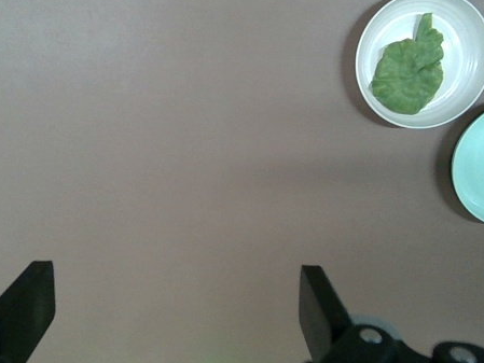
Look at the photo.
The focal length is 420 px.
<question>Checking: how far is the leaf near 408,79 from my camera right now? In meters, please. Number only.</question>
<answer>0.606</answer>
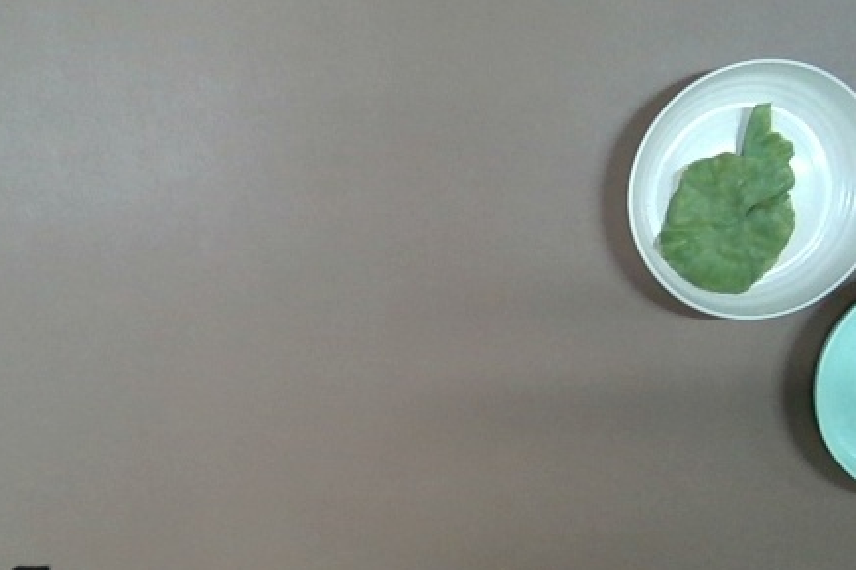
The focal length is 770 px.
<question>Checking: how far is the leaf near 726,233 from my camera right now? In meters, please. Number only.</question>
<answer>0.596</answer>
